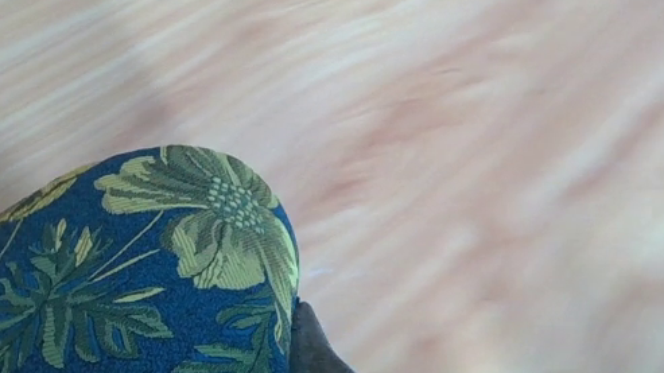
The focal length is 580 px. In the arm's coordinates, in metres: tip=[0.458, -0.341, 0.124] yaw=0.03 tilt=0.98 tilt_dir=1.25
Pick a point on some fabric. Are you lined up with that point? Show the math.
Fabric: pixel (105, 309)
Where the gripper would land if lowered vertically: (159, 281)
Gap right in the picture: about -0.050 m
Gap up in the picture: about 0.005 m, after correcting for the viewing angle (in raw pixels, the point is below the landing spot)
Picture right, in the arm's axes = (cos(yaw), sin(yaw)) = (cos(0.03), sin(0.03)) = (1.000, 0.030)
Picture up, in the arm's axes = (-sin(yaw), cos(yaw)) = (-0.030, 1.000)
Move = gap right * picture right + gap up * picture up = -0.050 * (1.000, 0.030) + 0.005 * (-0.030, 1.000) = (-0.050, 0.004) m
Goal = tip + move = (0.458, -0.341) + (-0.050, 0.004) = (0.408, -0.337) m
Length of the move = sqrt((-0.050)^2 + 0.004^2) = 0.050 m
Lined up (within 0.02 m)? 0.050 >= 0.02, so no
